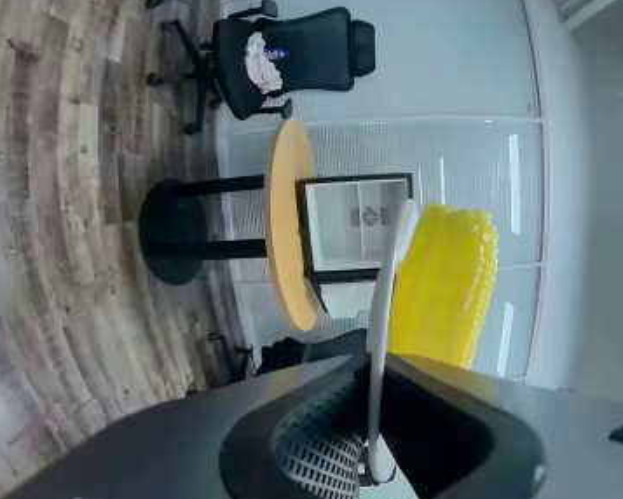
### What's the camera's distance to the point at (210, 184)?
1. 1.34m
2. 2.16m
1

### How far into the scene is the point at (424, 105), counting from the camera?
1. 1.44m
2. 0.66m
1

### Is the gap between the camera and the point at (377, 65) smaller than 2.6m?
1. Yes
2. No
1

